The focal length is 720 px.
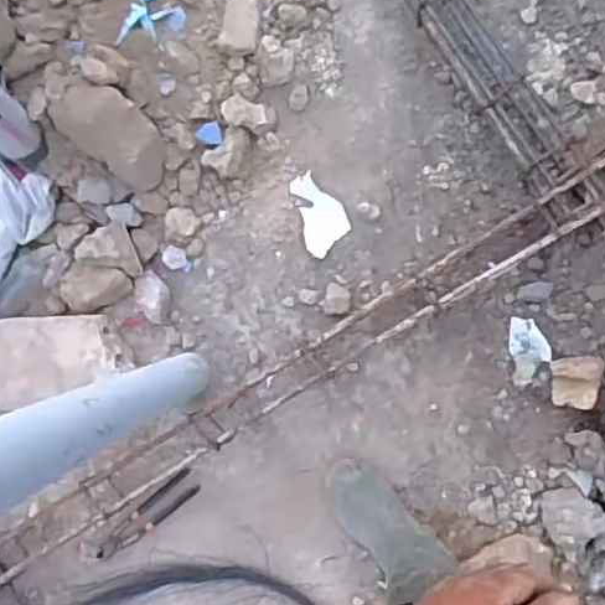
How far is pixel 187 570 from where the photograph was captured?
1.268m

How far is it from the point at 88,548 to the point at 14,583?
0.132 m

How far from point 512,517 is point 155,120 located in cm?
89.2

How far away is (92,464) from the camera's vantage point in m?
1.272

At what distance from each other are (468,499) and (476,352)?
0.251 meters

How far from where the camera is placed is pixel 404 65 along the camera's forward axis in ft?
4.033

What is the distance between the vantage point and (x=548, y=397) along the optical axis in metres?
1.195

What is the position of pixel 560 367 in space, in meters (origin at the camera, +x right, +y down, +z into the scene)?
(0.423, 0.106, 1.172)

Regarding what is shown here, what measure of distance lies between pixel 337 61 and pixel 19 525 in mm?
965

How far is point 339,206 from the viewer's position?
4.058 feet

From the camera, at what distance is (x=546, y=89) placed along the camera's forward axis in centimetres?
116.9

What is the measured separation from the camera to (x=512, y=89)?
115.2 cm

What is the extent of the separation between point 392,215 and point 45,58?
23.82 inches

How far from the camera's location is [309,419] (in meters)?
1.242

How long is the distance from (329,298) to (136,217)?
358mm

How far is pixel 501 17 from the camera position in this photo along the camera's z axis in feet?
3.909

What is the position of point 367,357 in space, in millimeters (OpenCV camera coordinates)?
(112, 94, 1231)

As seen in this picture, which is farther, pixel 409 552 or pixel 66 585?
pixel 66 585

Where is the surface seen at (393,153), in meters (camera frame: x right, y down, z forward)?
(0.156, -0.255, 1.225)
